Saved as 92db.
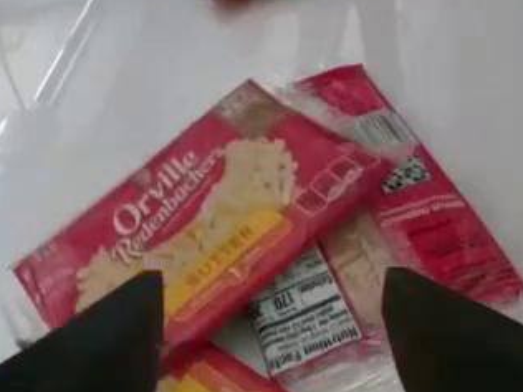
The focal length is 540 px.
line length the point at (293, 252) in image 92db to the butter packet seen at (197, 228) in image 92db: 0.046m.
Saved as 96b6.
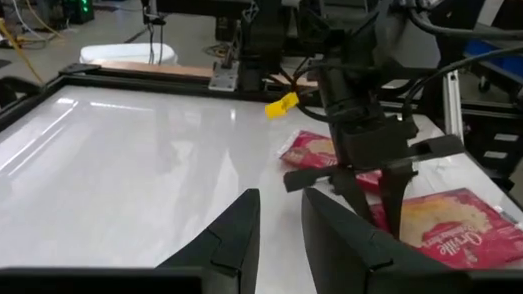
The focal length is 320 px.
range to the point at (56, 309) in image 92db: 0.243m.
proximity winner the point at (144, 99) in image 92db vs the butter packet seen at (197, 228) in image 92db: The butter packet seen at (197, 228) in image 92db.
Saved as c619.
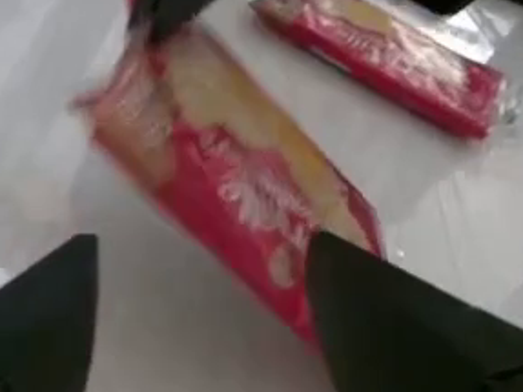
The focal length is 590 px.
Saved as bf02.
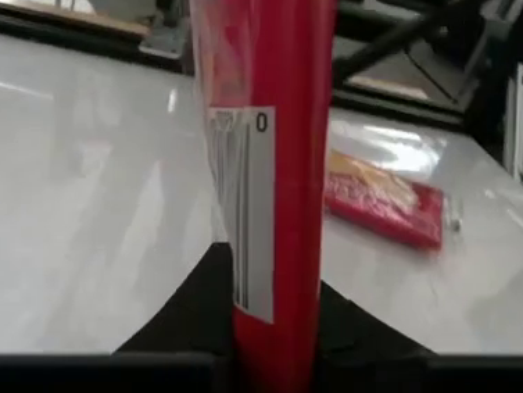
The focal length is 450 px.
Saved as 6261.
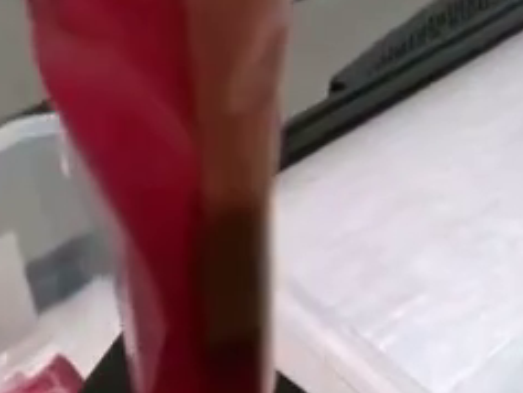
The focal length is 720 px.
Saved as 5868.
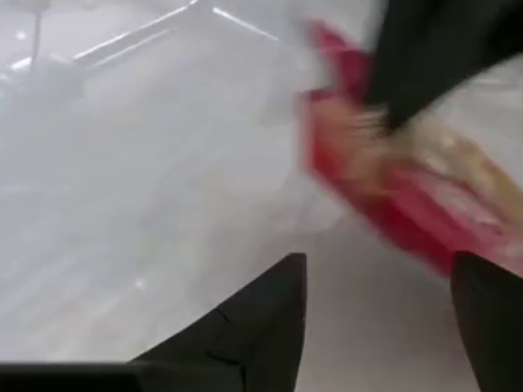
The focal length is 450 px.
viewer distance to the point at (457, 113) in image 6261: 0.533m.
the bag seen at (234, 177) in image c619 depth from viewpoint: 0.162m.
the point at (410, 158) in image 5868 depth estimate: 0.120m.
